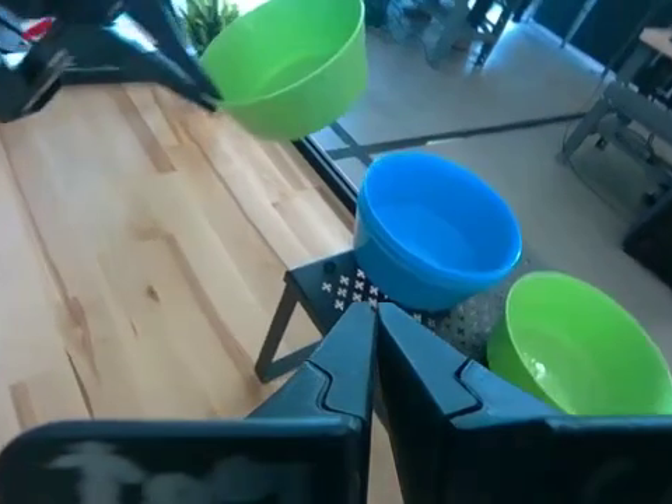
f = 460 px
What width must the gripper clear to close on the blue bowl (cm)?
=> About 11.3 centimeters, judging by the image.
